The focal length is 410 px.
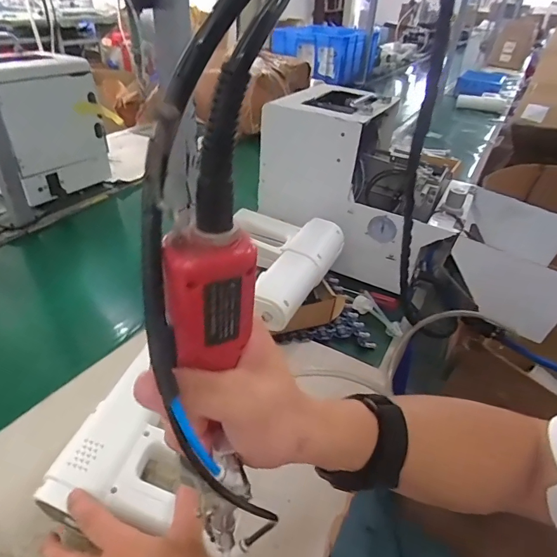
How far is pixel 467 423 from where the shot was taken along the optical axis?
1.089 feet

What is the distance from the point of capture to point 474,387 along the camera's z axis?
2.434ft

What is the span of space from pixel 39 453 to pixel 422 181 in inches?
24.54

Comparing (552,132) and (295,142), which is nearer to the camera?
(295,142)

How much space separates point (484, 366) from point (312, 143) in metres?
0.50

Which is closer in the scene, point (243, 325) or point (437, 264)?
point (243, 325)

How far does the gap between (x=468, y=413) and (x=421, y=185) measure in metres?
0.40

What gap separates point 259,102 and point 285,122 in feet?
2.24

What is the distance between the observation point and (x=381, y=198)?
2.385ft

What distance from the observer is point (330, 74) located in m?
2.19

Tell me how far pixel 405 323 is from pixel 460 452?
266 mm

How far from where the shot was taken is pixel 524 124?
1.78 meters

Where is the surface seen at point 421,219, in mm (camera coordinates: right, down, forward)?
(221, -91, 630)

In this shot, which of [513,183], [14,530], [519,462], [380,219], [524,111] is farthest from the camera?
[524,111]

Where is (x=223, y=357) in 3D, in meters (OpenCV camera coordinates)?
(-0.027, 0.039, 0.203)

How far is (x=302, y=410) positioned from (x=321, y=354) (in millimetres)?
346

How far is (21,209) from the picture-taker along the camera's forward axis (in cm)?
82.9

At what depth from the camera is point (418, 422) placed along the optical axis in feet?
1.08

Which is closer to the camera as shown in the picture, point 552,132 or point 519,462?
point 519,462

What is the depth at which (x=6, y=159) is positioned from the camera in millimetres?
765

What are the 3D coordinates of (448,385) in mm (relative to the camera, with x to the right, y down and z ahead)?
(315, 198, 752)

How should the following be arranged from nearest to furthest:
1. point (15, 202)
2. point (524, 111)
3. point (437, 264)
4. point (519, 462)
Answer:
point (519, 462) → point (437, 264) → point (15, 202) → point (524, 111)

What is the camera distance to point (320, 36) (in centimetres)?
206.1
